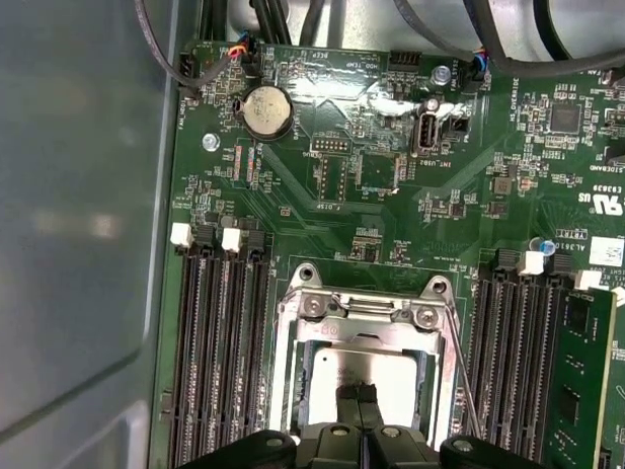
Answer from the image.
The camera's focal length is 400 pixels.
**Depth to the cpu at (396, 386), please.
(A) 16.0 cm
(B) 8.1 cm
(C) 4.1 cm**
A

**does the spot at pixel (558, 383) exceed 30 cm in distance from the camera
(A) Yes
(B) No**
B

**Next, the distance between the cpu at (396, 386) and the spot at pixel (601, 283).
(A) 9.4 cm
(B) 5.7 cm**
A

